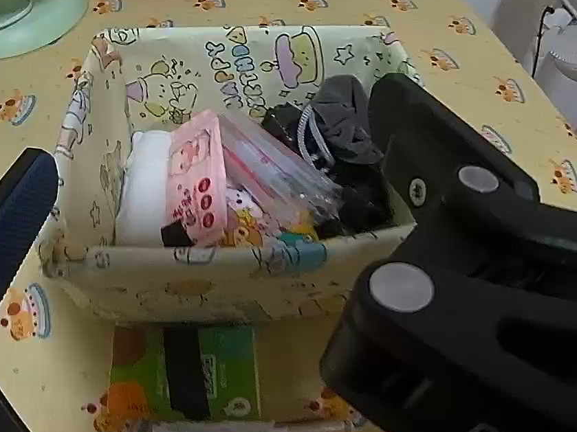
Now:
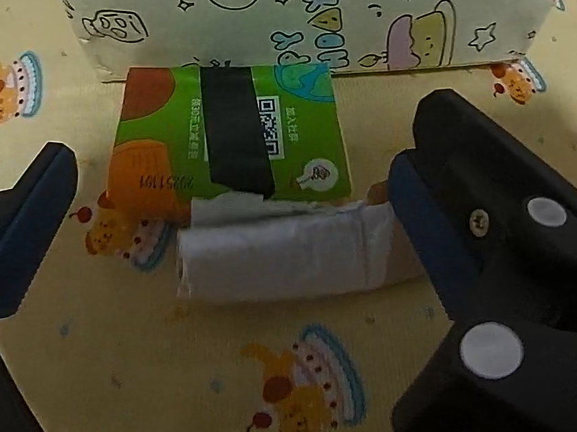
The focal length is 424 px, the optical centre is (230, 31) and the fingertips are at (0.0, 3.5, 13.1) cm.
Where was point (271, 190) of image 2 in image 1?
[207, 416]
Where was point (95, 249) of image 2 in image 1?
[100, 429]
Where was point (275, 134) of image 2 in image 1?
[211, 381]
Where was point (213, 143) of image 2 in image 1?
[172, 384]
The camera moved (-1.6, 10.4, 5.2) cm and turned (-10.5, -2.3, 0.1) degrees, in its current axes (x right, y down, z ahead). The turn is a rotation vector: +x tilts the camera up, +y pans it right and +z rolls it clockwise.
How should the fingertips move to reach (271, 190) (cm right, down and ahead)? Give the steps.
Match in image 1: (207, 416)
Lens distortion: too large to triangulate
Depth ≈ 11.2 cm
Right of the camera ≈ 1.1 cm
Down from the camera ≈ 4.4 cm
From the fingertips = (right, down, depth) - fingertips = (1.1, 4.4, 11.2) - (0.0, 3.5, 13.1) = (1.1, 0.9, -1.9) cm
Between the fingers? yes
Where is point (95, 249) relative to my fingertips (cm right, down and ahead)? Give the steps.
Match in image 1: (100, 429)
Lens distortion: too large to triangulate
Depth ≈ 12.2 cm
Right of the camera ≈ -4.5 cm
Down from the camera ≈ 7.2 cm
From the fingertips = (right, down, depth) - fingertips = (-4.5, 7.2, 12.2) - (0.0, 3.5, 13.1) = (-4.5, 3.7, -0.9) cm
Between the fingers? no
